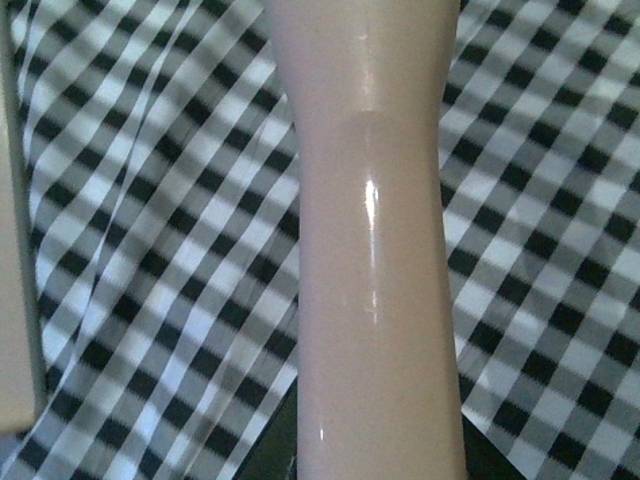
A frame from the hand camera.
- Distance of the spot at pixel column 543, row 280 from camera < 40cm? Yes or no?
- Yes
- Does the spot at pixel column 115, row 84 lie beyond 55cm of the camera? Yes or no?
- No
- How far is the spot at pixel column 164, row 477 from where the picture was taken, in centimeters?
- About 18.9cm
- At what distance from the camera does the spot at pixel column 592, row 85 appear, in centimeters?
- About 21.6cm
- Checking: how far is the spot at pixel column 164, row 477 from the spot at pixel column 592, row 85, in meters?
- About 0.222m
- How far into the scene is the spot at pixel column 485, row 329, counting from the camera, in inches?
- About 7.6in
